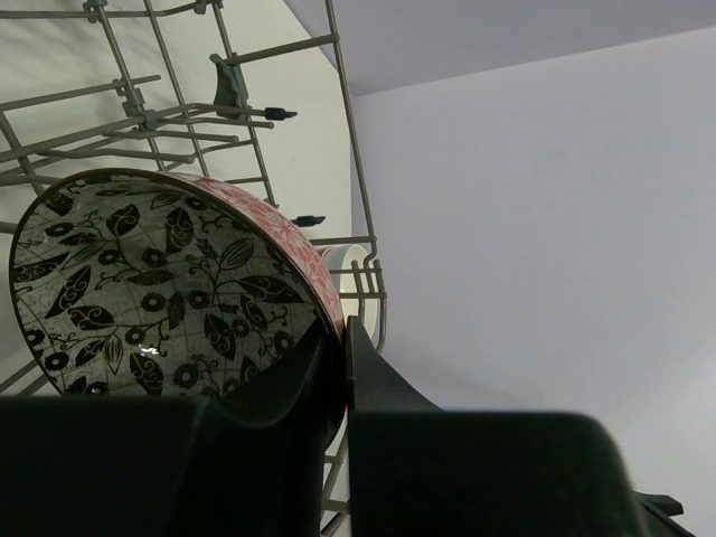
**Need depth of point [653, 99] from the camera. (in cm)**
Somewhere near 66 centimetres.

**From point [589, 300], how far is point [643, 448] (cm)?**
Just about 22 centimetres.

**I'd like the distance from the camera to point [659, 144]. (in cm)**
Maybe 65 centimetres.

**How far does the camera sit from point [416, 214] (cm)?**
Roughly 77 centimetres.

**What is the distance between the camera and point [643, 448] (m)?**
Approximately 0.63 metres.

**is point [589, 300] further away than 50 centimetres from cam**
yes

